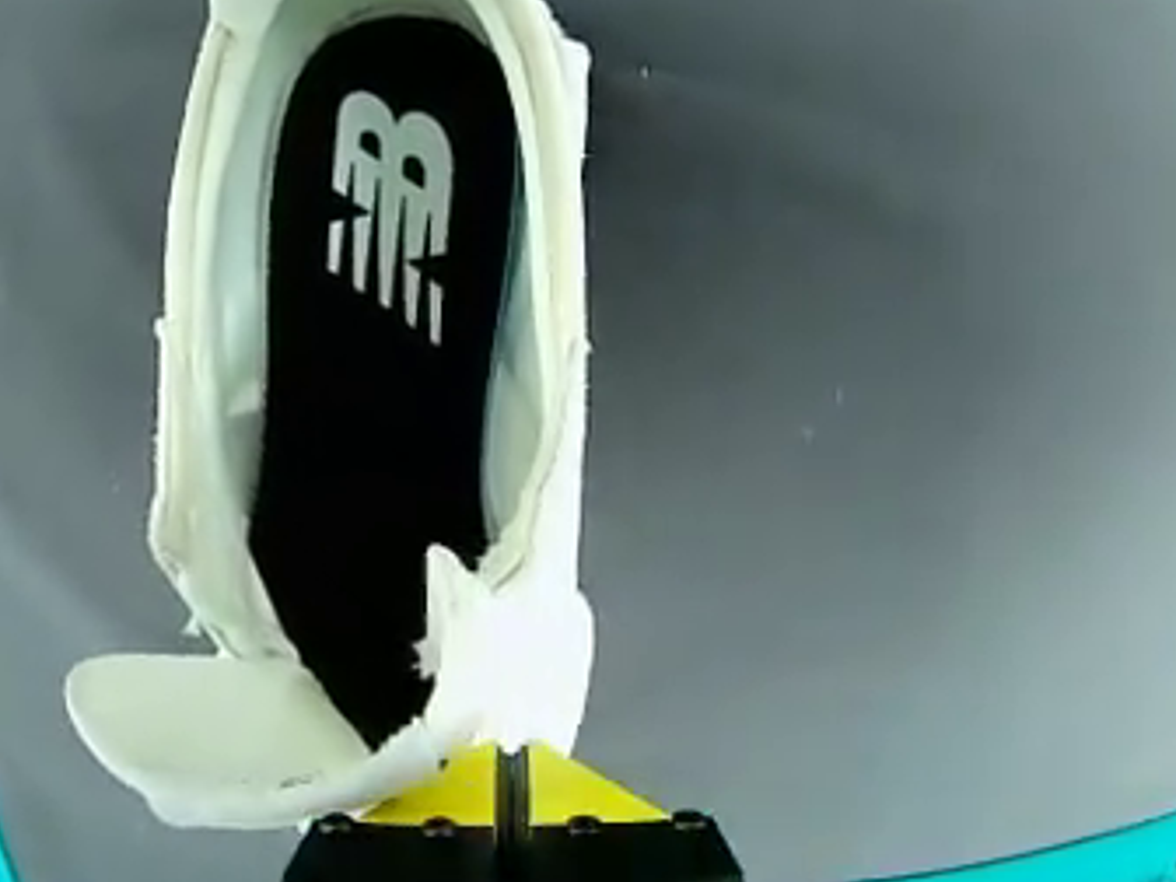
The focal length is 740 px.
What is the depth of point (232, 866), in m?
0.267
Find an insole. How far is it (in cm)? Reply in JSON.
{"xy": [400, 148], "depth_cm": 16.0}
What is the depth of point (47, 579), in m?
0.230
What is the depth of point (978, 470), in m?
0.228
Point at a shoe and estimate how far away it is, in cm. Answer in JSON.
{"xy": [369, 337], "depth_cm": 17.5}
